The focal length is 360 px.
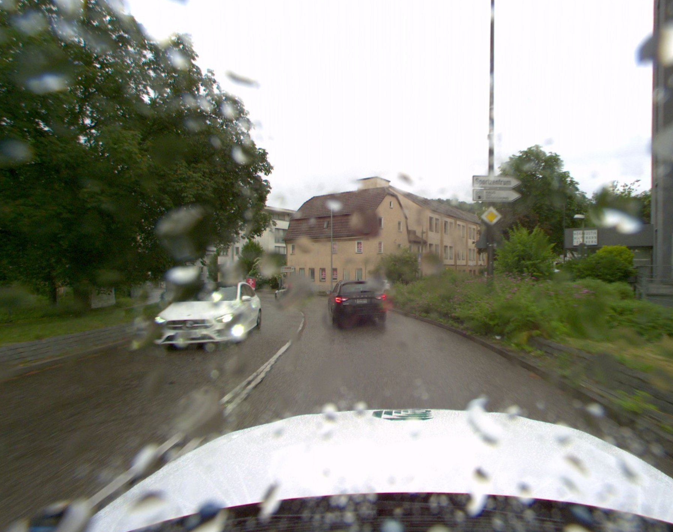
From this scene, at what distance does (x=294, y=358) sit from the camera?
687 centimetres

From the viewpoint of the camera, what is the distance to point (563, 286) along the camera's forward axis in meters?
6.76

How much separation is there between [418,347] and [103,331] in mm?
7812

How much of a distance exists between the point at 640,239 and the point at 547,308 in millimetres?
22630

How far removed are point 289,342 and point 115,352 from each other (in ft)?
12.5

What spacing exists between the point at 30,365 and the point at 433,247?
154ft

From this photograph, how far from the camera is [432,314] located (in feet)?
36.5

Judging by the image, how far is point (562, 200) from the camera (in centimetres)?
3595

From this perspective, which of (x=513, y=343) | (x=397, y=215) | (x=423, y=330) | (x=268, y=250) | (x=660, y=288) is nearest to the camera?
(x=513, y=343)

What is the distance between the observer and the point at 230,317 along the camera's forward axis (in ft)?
31.3

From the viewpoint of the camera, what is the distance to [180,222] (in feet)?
77.3

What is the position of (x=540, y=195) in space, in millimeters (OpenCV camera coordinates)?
(22052, -7472, 36062)

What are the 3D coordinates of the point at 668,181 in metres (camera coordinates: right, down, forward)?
(17.14, -4.37, 16.23)

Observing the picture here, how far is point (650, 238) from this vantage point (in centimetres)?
2108

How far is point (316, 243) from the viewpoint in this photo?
44111 mm

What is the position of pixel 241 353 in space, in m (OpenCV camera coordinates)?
(-1.88, 1.80, 7.91)

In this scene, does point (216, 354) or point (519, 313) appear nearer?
point (519, 313)

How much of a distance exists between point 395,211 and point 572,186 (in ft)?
65.0

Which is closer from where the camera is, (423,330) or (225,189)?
(423,330)

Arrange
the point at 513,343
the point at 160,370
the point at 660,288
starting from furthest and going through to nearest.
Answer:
the point at 660,288 → the point at 160,370 → the point at 513,343

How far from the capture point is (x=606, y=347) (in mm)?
4289

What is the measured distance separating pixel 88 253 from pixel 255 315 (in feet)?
26.3

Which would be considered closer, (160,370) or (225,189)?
(160,370)
